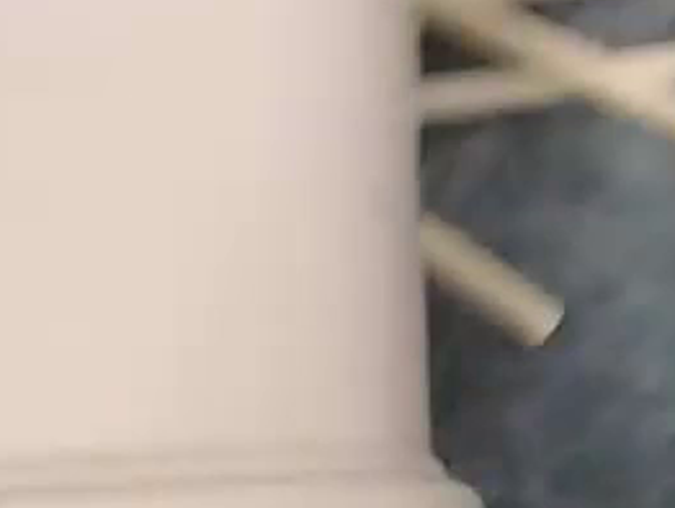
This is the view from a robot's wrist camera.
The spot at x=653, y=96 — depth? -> approx. 16.8 cm
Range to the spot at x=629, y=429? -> approx. 16.0 cm
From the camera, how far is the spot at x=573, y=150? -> approx. 17.5 cm
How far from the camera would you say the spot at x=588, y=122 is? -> approx. 17.6 cm
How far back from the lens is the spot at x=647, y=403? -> approx. 16.2 cm
